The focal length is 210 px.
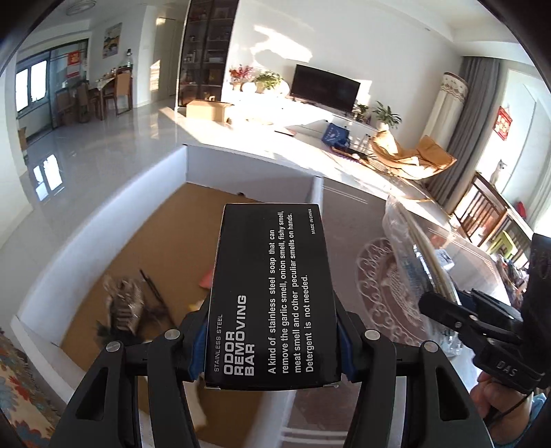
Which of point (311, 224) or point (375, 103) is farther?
point (375, 103)

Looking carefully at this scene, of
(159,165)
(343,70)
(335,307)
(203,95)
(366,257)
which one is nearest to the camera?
(335,307)

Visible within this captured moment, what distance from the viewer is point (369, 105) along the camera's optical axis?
7.577ft

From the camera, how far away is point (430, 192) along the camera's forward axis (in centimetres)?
229.2

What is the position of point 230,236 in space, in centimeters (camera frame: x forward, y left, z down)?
(11.5, 2.2, 0.0)

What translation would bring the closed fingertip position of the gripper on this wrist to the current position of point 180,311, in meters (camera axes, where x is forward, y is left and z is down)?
(0.128, 0.123, 0.068)

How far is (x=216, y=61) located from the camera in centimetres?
222.6

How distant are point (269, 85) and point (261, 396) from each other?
10.438 ft

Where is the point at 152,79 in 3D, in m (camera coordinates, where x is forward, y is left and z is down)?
(2.876, 2.403, -3.176)

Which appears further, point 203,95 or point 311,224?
point 203,95

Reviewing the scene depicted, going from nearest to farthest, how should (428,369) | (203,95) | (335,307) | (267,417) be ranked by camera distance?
(428,369) → (335,307) → (267,417) → (203,95)

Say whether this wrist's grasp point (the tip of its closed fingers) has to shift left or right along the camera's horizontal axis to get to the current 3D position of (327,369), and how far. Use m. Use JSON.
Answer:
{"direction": "right", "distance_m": 0.024}

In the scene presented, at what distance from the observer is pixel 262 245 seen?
0.369 ft

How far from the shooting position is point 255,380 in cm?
7.1

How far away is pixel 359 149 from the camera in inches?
97.93

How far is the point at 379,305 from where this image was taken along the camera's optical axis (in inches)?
13.05

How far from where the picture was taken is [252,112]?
2.578 meters

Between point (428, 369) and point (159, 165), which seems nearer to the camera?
point (428, 369)

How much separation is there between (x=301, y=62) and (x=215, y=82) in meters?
1.300

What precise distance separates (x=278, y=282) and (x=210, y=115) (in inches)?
117.20

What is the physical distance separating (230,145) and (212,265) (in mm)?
1953

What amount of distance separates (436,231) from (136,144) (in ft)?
8.921

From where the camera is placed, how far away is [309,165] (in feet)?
6.305

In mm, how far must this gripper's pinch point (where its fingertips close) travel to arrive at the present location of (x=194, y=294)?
192

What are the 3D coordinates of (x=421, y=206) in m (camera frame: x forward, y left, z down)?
(1.888, -1.669, -0.324)

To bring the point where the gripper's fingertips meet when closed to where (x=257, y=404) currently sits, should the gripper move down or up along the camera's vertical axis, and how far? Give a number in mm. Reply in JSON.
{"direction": "down", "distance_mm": 158}

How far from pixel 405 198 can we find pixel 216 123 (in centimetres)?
248.6
